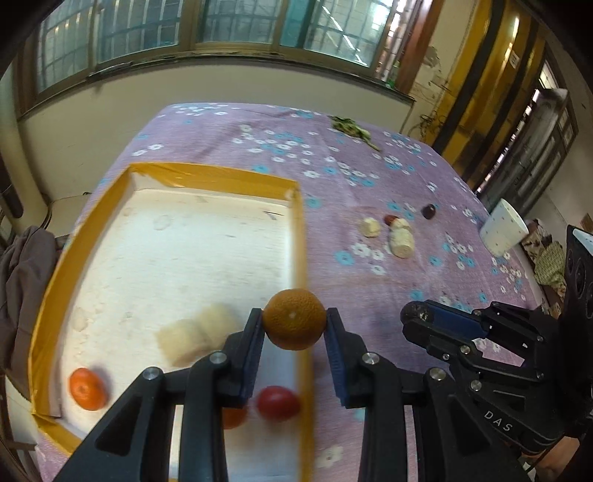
(1) Would nudging the orange tangerine at <294, 320> rightward in the camera's view give it more room from the dark fruit at <428, 211>? Answer in JSON.
Solution: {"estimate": "no"}
(2) First claim: the dark fruit at <428, 211> is nearer the camera than the orange tangerine at <294, 320>. Second claim: the orange tangerine at <294, 320> is nearer the camera than the dark fruit at <428, 211>. Which is true, the second claim or the first claim? Answer in JSON.
Solution: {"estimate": "the second claim"}
(3) Sliding the dark fruit at <428, 211> straight sideways in the image until it meets the orange tangerine at <294, 320>, which direction would it travel: right or left? Answer in JSON.
Solution: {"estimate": "left"}
